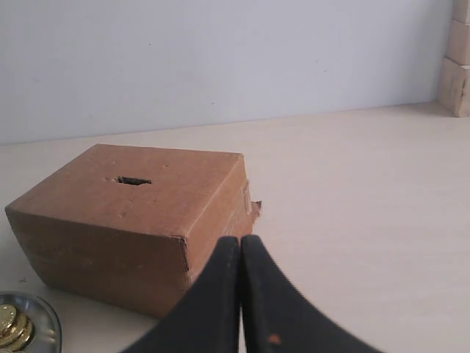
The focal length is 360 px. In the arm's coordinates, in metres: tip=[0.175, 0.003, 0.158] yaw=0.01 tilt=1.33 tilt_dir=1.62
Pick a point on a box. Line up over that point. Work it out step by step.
Box: pixel (125, 221)
Spot straight below the gripper: below the image
Offset right in the image ≈ -0.104 m
Offset up in the image ≈ 0.143 m
Image right, in the arm's axes = (cos(yaw), sin(yaw)) = (cos(0.01), sin(0.01)) = (1.000, 0.010)
Image up, in the arm's axes = (-sin(yaw), cos(yaw)) = (-0.010, 1.000)
Move = offset right * image right + offset up * image up = -0.104 * (1.000, 0.010) + 0.143 * (-0.010, 1.000) = (-0.105, 0.142) m
New position = tip + move = (0.175, 0.003) + (-0.105, 0.142) = (0.070, 0.145) m
Distance to move = sqrt((-0.105)^2 + 0.142^2) = 0.177 m
Lined up to begin with (within 0.02 m)? 0.177 >= 0.02, so no
